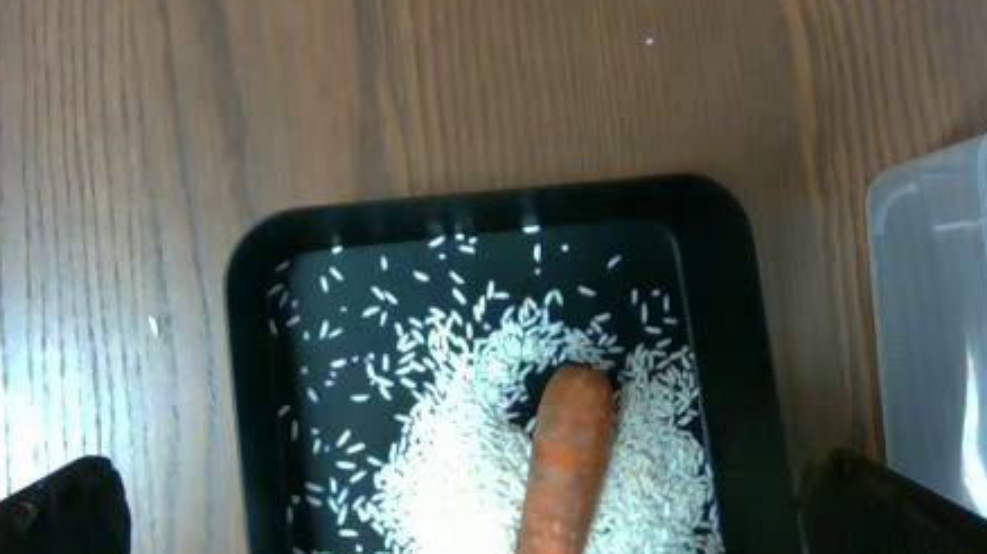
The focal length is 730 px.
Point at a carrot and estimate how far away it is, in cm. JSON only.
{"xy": [578, 401], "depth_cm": 26.4}
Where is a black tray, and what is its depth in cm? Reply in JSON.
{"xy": [672, 221], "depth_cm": 29.8}
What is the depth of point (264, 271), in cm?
26.4
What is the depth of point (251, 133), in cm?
28.2
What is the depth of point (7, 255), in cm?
26.2
